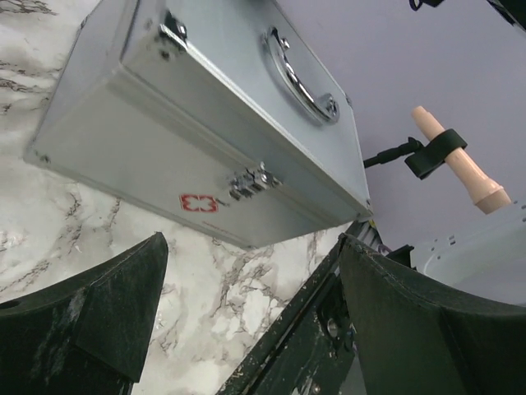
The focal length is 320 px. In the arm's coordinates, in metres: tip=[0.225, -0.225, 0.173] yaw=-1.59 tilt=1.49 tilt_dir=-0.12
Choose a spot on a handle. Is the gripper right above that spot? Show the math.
Handle: pixel (322, 107)
Spot straight below the gripper: (87, 300)
Error right in the image ≈ 0.076 m
Error up in the image ≈ 0.150 m
Image right, in the arm's axes = (cos(yaw), sin(yaw)) = (cos(-1.59), sin(-1.59)) = (-0.019, -1.000)
Image up, in the arm's axes = (-sin(yaw), cos(yaw)) = (1.000, -0.019)
Move = error right · image right + error up · image up = 0.076 · (-0.019, -1.000) + 0.150 · (1.000, -0.019) = (0.149, -0.079) m
Target = tip + move = (0.225, -0.225) + (0.149, -0.079) = (0.374, -0.304) m
Distance to move = √(0.149² + (-0.079)²) = 0.169 m
Lined up (within 0.02 m)? 0.169 ≥ 0.02, so no
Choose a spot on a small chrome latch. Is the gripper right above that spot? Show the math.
Small chrome latch: pixel (252, 181)
Spot straight below the gripper: (87, 300)
Error right in the image ≈ 0.047 m
Error up in the image ≈ 0.080 m
Image right, in the arm's axes = (cos(yaw), sin(yaw)) = (cos(-1.59), sin(-1.59)) = (-0.019, -1.000)
Image up, in the arm's axes = (-sin(yaw), cos(yaw)) = (1.000, -0.019)
Move = error right · image right + error up · image up = 0.047 · (-0.019, -1.000) + 0.080 · (1.000, -0.019) = (0.079, -0.049) m
Target = tip + move = (0.225, -0.225) + (0.079, -0.049) = (0.304, -0.274) m
Distance to move = √(0.079² + (-0.049)²) = 0.093 m
Lined up (within 0.02 m)? 0.093 ≥ 0.02, so no
